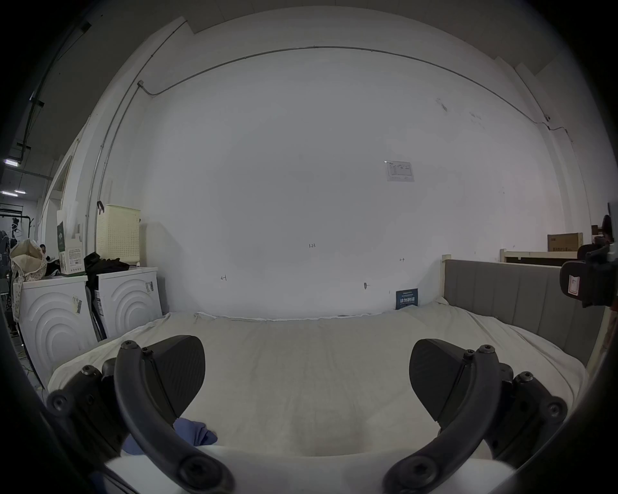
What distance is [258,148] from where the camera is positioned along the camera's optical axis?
47.75 inches

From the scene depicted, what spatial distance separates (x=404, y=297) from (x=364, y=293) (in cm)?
30.5

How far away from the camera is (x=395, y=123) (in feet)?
3.810

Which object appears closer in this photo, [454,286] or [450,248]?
[454,286]

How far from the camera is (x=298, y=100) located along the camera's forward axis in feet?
3.940

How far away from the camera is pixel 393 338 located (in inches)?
27.85

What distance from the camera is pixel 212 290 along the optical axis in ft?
3.992

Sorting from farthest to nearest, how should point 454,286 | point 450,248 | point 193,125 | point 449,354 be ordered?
point 193,125 → point 450,248 → point 454,286 → point 449,354

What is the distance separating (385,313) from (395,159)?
108.7 centimetres

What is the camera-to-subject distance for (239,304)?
3.935 feet

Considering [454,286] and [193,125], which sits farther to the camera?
[193,125]

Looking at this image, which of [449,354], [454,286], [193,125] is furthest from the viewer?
[193,125]

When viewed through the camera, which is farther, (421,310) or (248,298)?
(248,298)

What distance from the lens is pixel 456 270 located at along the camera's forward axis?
0.909 meters

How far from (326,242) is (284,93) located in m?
1.343

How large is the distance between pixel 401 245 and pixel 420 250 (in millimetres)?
157

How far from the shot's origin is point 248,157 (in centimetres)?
121.6

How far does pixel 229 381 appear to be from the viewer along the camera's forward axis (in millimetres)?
461

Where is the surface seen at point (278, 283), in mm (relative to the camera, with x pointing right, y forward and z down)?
(-207, 1189, 233)

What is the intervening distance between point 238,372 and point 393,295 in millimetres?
1048

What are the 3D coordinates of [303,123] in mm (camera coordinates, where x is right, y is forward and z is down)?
(-44, 1198, -960)

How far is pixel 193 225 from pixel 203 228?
0.105 m

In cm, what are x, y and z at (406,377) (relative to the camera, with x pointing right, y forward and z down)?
(30.8, 43.7, 41.4)
